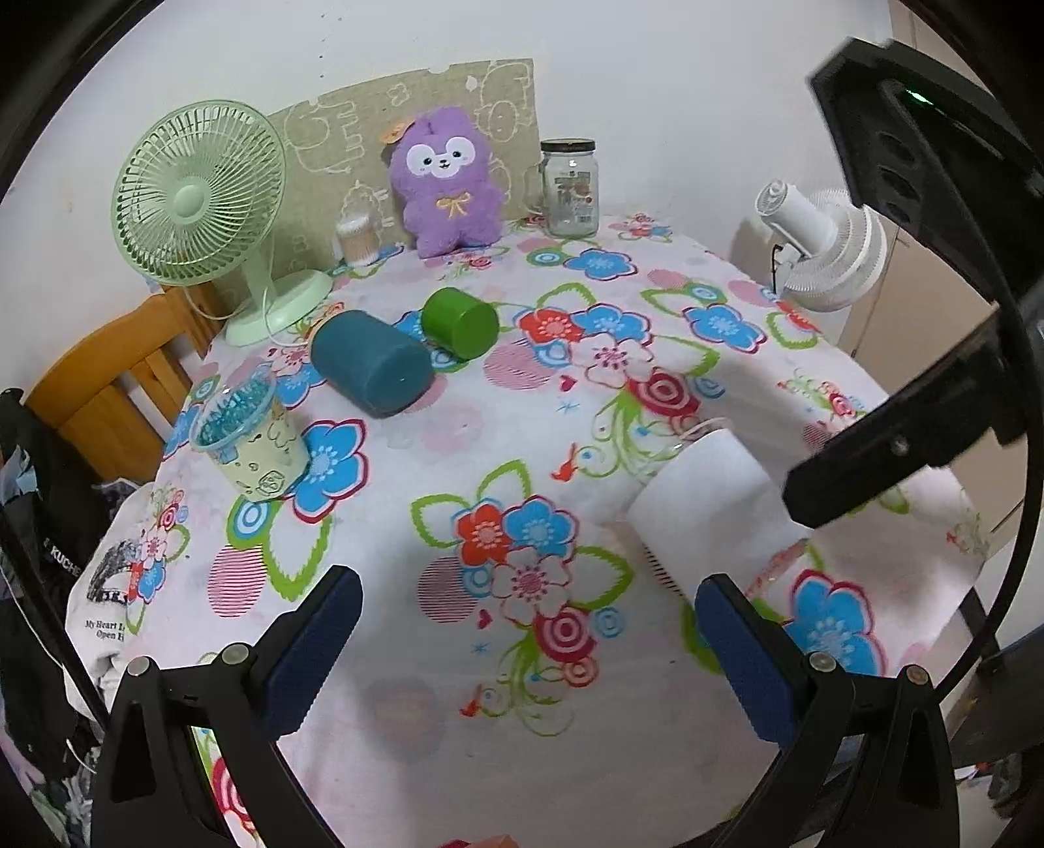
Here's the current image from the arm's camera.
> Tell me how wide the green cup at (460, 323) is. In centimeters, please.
6.6 cm
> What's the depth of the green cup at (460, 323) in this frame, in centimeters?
29.2 cm
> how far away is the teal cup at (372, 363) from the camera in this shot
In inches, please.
10.0 in
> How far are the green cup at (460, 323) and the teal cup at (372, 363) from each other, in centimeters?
7.7 cm
